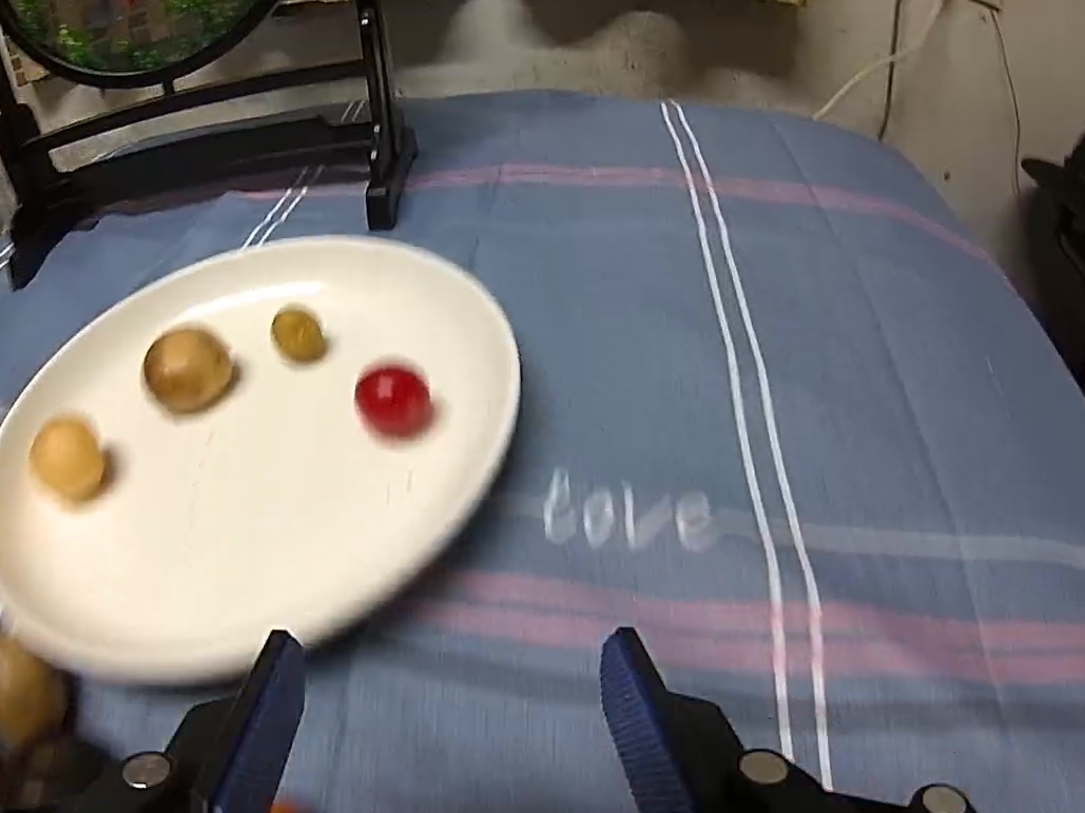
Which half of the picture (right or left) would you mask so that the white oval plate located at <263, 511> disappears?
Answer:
Left.
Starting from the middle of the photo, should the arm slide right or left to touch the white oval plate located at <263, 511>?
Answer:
Left.
